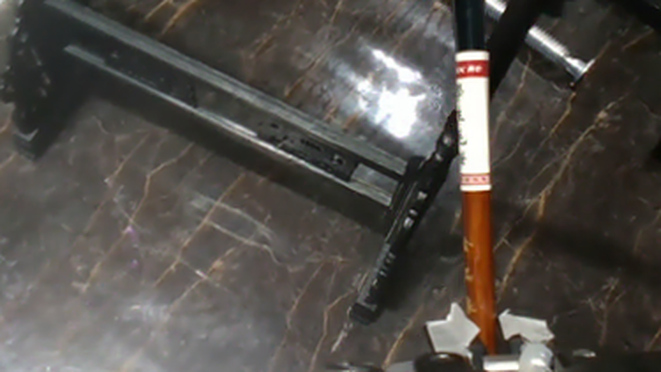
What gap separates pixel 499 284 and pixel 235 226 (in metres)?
0.178

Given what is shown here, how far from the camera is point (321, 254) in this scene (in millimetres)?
523

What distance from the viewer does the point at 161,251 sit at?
1.687 ft

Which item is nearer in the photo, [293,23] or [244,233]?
[244,233]

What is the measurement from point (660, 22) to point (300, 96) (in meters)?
0.283

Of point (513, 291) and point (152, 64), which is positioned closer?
point (152, 64)

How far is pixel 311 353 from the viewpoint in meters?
0.498

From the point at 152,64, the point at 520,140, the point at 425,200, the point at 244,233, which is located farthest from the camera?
the point at 520,140

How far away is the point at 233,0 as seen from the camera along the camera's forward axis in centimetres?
59.0

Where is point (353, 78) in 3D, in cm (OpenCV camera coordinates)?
(1.7, -7.8, 57.5)

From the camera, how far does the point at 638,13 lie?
0.611m

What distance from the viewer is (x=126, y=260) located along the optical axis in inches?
20.09

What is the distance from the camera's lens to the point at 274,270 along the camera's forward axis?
0.516m

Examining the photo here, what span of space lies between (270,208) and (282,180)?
0.071 feet

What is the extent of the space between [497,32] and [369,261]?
0.270m

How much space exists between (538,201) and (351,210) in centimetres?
13.1

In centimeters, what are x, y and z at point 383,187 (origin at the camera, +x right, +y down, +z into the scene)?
(3.0, 0.1, 45.8)

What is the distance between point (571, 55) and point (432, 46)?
0.101m

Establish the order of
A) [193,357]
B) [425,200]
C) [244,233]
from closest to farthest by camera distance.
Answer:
[425,200]
[193,357]
[244,233]

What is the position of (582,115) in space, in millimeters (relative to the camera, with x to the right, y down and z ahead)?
(184, -52, 579)

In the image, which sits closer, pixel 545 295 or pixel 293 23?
pixel 545 295

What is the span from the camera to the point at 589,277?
533 mm

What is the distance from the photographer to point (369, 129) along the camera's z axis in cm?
56.0
